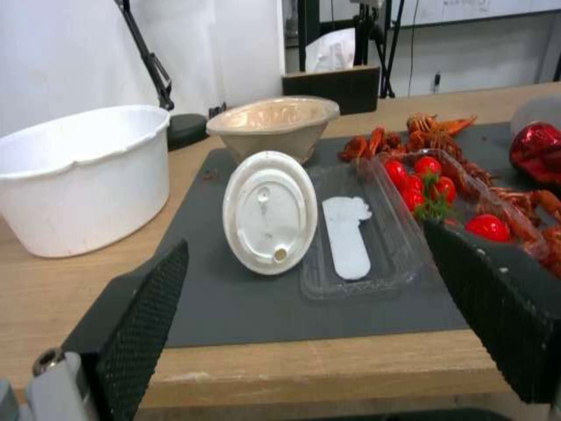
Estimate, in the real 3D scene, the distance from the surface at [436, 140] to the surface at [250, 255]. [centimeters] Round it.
32 centimeters
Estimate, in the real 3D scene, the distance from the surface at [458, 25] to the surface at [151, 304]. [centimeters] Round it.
320 centimeters
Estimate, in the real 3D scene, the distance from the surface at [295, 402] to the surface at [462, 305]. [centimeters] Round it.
15 centimeters
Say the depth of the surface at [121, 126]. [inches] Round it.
19 inches
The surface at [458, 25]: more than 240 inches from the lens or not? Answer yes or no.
no
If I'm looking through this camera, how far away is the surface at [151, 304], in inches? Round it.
4 inches
